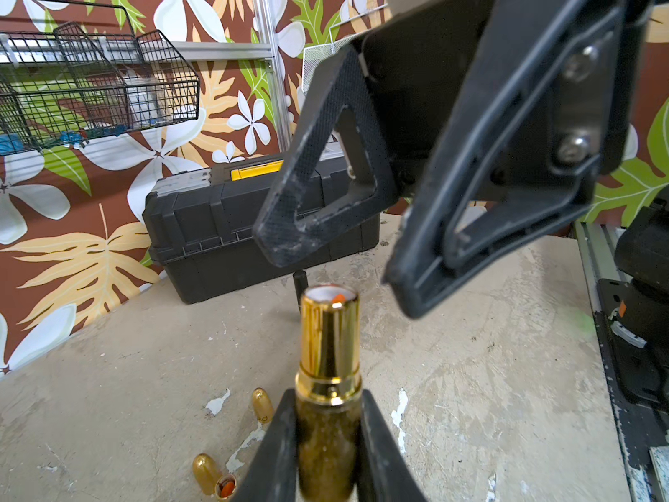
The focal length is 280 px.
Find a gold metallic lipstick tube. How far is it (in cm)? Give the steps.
Location: (328, 375)
Endpoints: (296, 393), (361, 393)
Apparent span = 361 − 296 = 65 px
Physical span ≈ 1.8 cm
Distance = focal length × physical span ÷ apparent span = 280 × 1.8 ÷ 65 = 7.8 cm
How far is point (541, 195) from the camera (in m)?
0.084
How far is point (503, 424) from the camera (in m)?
0.282
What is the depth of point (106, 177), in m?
0.518
